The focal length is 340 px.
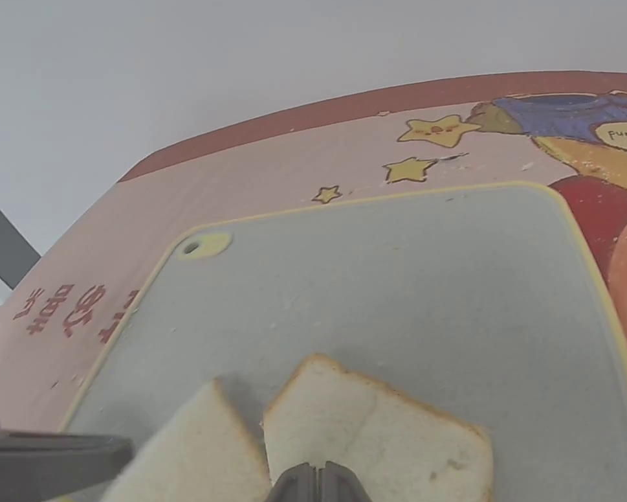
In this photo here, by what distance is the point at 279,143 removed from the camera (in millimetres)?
358

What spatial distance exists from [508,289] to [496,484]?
3.09 inches

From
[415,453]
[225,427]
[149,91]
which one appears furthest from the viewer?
[149,91]

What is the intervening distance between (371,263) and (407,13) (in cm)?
33.5

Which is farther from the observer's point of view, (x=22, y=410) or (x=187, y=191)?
(x=187, y=191)

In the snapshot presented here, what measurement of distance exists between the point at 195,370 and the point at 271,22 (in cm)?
42.2

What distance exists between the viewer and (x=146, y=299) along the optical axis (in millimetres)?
211

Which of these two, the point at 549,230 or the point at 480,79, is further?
the point at 480,79

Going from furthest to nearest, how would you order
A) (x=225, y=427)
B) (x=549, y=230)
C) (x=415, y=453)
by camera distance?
(x=549, y=230) → (x=225, y=427) → (x=415, y=453)

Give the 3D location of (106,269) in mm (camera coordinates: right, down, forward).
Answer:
(-189, 13, 278)

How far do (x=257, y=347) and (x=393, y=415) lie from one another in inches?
2.98

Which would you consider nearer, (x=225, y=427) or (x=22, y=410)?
(x=225, y=427)

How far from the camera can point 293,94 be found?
1.460 feet

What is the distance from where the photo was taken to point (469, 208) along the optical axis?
0.17 meters

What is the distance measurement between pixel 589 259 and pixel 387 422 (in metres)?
0.12

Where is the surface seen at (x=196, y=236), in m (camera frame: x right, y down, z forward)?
(-0.089, -0.012, 0.251)

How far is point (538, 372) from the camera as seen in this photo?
9.7 cm

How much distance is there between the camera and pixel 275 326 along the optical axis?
0.15 meters

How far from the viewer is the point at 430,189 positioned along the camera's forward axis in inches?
8.03

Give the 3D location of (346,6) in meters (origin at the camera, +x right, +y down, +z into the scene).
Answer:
(0.037, -0.288, 0.352)

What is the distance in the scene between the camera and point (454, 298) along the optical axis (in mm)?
134

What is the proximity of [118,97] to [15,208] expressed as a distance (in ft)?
2.49

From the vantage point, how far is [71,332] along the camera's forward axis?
0.731ft
